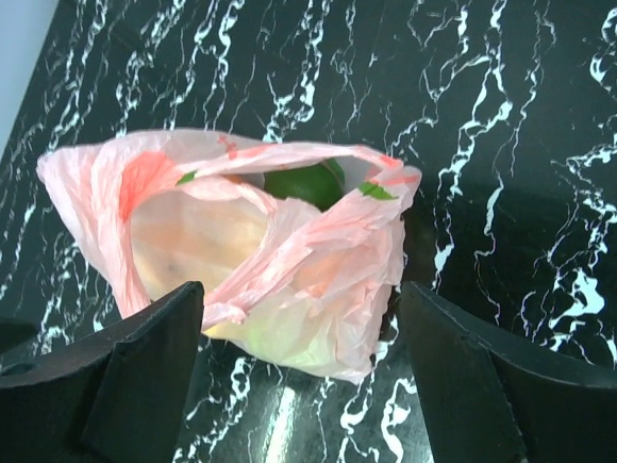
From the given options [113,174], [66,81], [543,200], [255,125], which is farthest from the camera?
[66,81]

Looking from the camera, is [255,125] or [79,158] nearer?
[79,158]

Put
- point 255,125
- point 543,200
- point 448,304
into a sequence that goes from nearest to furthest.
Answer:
point 448,304 < point 543,200 < point 255,125

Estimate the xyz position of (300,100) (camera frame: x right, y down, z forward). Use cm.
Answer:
(-1.0, -15.9, 50.8)

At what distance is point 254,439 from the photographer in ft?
1.42

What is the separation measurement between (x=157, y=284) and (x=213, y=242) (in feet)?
0.20

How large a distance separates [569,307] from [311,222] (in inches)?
10.32

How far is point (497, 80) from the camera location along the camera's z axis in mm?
432

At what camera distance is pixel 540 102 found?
0.41 meters

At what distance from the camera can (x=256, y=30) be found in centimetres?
55.7

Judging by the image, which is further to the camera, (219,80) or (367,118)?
(219,80)

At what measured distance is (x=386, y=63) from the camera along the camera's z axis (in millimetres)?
480

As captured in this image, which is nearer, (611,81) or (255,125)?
(611,81)

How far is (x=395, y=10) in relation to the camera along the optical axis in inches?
19.38

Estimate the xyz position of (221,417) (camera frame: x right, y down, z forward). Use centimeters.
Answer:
(-9.5, 20.4, 45.1)

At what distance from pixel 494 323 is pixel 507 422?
34.3cm

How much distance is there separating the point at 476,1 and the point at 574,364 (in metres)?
0.49

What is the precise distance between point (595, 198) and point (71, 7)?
2.699 ft

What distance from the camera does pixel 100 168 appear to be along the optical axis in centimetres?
32.2

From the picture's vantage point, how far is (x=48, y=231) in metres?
0.61

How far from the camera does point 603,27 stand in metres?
0.41

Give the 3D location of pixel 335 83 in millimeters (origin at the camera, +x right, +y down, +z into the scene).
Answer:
(32, -175, 497)

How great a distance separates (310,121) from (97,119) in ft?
1.14
